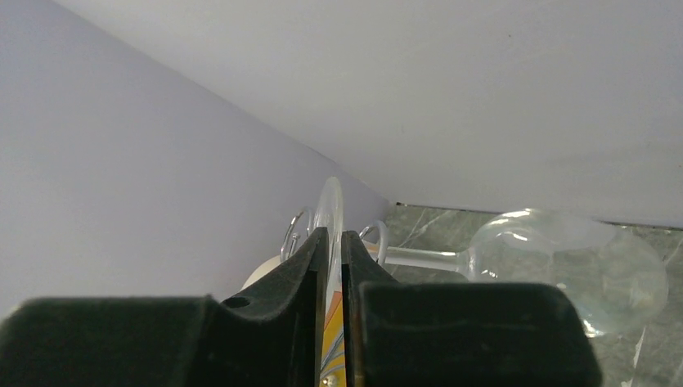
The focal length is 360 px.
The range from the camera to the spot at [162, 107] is 62.1 cm.
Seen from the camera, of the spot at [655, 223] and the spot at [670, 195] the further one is the spot at [655, 223].
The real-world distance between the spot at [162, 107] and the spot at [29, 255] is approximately 30.4 cm.
